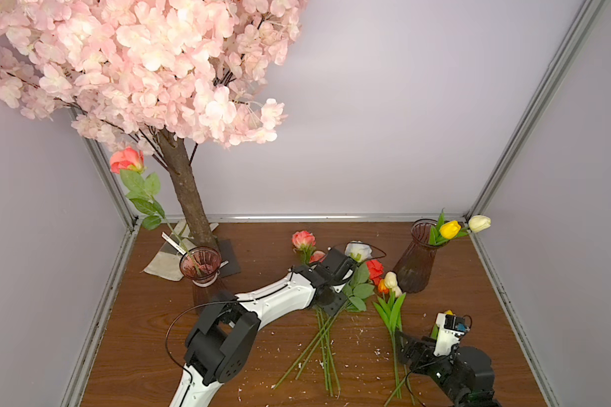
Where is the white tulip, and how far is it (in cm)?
(478, 223), 82.1 cm
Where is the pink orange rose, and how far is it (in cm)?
(141, 188), 78.7 cm
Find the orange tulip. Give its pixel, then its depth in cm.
(382, 285), 101.6 cm
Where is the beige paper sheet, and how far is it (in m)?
(163, 262), 1.120 m
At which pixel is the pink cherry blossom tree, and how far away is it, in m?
(170, 81), 0.525 m
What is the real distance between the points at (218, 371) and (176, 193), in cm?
49.3
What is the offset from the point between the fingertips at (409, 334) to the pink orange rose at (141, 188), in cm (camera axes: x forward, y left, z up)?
-7.1, 60.9, 33.6
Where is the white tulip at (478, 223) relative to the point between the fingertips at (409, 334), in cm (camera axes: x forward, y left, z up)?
-3.7, -14.4, 26.2
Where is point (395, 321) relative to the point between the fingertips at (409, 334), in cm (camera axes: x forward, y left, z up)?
9.6, 0.1, 1.3
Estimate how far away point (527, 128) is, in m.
0.966
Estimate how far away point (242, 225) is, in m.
1.242
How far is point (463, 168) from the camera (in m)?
1.098
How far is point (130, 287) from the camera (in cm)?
108.6
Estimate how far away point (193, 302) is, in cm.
95.0
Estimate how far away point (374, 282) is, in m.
1.038
